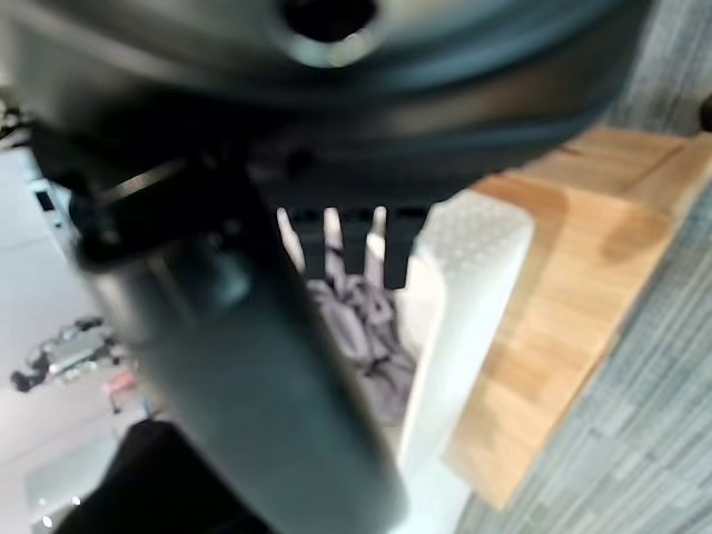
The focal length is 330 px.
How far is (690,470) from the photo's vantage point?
71.8 centimetres

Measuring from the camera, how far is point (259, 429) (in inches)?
2.40

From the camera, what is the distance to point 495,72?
1.77 inches

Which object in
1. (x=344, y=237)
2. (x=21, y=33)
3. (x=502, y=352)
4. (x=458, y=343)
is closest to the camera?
(x=21, y=33)

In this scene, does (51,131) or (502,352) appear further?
(502,352)

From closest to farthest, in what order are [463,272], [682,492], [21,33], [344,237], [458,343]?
1. [21,33]
2. [344,237]
3. [463,272]
4. [458,343]
5. [682,492]

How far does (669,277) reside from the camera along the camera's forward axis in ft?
2.031

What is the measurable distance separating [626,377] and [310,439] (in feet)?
3.089

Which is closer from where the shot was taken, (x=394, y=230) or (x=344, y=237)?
(x=394, y=230)

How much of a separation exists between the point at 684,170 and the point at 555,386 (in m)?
0.223

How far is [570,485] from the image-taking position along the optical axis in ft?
3.281

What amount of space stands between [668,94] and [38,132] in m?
0.709

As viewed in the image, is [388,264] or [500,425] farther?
[500,425]

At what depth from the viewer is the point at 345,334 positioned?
42.0 centimetres

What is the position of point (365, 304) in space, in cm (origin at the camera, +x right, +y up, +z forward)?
(1.2, -3.2, 41.2)

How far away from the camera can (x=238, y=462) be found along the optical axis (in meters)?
0.063

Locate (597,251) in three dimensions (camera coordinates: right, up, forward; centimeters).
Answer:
(16.4, 1.8, 22.8)

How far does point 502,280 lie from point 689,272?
0.587m

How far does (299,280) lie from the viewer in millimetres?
63

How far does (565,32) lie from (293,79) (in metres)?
0.035

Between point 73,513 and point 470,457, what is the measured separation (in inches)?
16.36

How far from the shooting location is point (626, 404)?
2.531 ft

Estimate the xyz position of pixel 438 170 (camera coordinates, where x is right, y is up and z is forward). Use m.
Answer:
(0.015, 0.020, 0.062)
